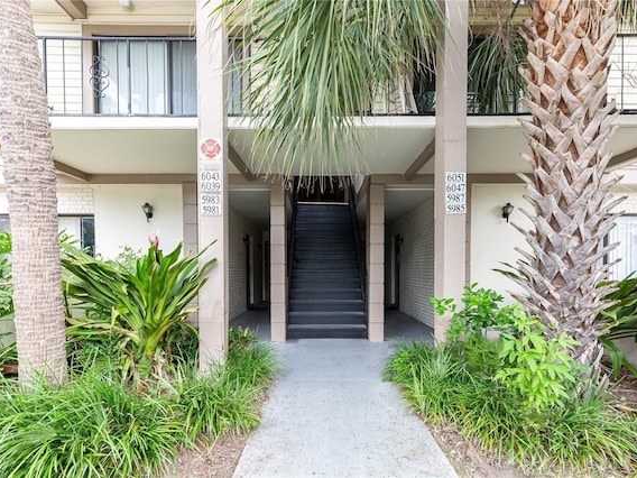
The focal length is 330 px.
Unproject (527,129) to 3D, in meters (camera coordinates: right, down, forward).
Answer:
(1.88, -0.98, 3.01)

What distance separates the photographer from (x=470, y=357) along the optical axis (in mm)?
3397

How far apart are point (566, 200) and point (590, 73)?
1056 millimetres

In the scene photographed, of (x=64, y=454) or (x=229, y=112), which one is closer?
(x=64, y=454)

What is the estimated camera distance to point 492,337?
217 inches

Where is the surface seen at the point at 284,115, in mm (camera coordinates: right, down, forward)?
(-315, -1132, 3037)

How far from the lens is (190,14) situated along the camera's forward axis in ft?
20.3

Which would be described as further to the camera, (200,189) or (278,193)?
(278,193)

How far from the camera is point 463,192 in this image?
12.2 ft

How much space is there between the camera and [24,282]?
2667mm

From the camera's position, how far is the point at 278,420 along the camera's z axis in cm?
307

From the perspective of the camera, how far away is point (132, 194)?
250 inches

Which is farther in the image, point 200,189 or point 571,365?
point 200,189

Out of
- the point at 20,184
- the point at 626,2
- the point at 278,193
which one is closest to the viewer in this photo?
the point at 20,184

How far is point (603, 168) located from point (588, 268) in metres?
0.87

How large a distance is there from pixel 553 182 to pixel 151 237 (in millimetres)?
3761

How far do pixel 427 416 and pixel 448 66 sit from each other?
11.9 feet

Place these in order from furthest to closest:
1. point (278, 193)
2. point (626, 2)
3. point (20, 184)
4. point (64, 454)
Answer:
point (278, 193), point (626, 2), point (20, 184), point (64, 454)

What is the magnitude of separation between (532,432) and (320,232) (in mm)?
6570

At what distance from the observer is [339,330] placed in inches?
243

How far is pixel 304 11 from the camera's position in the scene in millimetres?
2706

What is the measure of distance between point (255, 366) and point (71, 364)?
1782 mm

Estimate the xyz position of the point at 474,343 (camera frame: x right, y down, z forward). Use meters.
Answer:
(1.64, 1.10, 3.51)
